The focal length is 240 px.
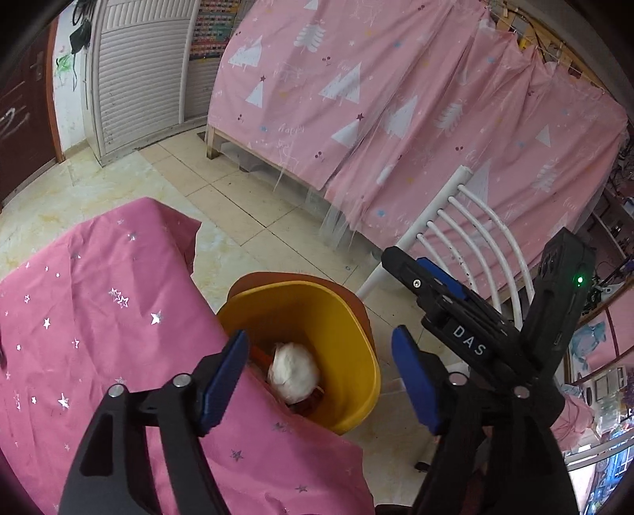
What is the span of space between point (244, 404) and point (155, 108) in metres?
2.044

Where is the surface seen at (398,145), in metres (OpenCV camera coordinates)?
(0.335, -0.523, 0.885)

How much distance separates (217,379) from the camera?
0.078 m

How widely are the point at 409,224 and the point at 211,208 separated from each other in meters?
1.034

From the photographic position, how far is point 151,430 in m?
0.114

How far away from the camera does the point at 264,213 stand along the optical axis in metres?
1.323

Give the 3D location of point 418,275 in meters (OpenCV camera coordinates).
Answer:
(0.065, 0.003, 0.149)

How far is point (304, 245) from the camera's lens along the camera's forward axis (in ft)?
4.203

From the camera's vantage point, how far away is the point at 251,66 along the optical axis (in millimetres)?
924

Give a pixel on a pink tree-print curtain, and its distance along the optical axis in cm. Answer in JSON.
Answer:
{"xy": [396, 99], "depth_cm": 81.1}

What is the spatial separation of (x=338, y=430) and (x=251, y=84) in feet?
4.742

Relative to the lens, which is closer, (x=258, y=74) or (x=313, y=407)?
(x=313, y=407)

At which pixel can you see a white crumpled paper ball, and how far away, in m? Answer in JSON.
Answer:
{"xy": [293, 370], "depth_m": 0.412}

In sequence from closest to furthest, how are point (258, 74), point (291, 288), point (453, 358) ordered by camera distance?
point (291, 288) → point (258, 74) → point (453, 358)

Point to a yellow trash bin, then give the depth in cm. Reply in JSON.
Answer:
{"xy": [349, 317], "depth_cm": 35.6}

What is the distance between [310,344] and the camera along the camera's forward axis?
1.551 ft

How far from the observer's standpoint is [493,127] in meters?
0.672

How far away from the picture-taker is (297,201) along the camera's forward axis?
51.51 inches

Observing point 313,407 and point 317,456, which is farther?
point 313,407

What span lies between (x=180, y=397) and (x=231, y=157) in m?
1.695

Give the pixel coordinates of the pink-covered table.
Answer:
(99,317)
